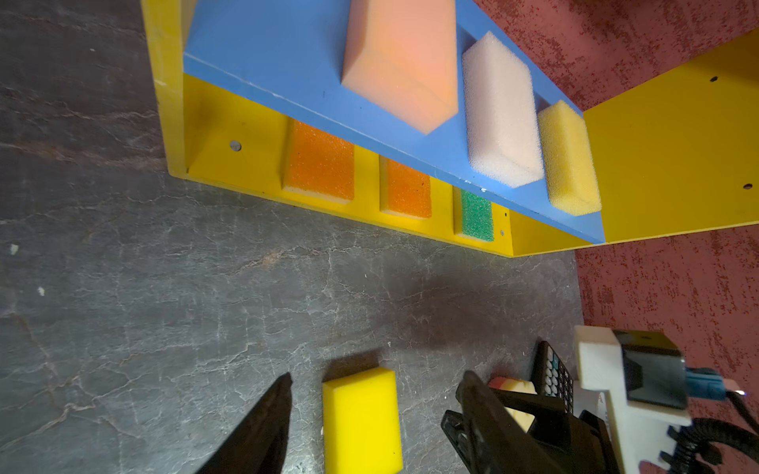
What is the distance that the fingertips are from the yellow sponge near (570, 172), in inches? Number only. 12
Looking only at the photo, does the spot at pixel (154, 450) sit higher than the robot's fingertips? no
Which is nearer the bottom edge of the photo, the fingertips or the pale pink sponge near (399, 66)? the fingertips
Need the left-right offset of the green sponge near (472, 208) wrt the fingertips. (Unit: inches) right: 6
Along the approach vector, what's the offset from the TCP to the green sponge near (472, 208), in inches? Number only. 12
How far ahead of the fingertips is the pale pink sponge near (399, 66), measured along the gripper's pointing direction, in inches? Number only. 4
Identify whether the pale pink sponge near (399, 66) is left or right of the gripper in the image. right
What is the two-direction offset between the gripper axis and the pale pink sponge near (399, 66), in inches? right: 1 / up: 4
